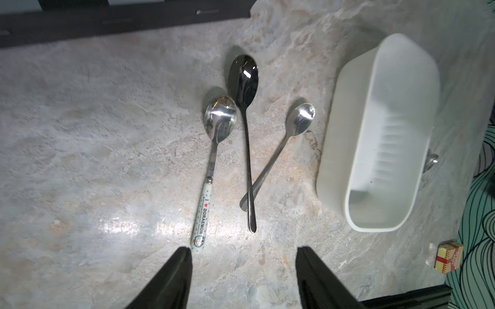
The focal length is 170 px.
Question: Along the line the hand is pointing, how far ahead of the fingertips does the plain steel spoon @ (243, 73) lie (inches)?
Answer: Around 5.6 in.

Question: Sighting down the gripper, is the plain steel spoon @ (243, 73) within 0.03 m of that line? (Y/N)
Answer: N.

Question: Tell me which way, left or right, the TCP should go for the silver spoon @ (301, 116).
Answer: Right.

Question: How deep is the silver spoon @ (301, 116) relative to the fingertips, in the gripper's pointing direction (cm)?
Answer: Around 16.9 cm.

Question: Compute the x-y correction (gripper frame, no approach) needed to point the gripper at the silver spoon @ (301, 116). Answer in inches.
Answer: Right by 3.0 in / up by 1.1 in.

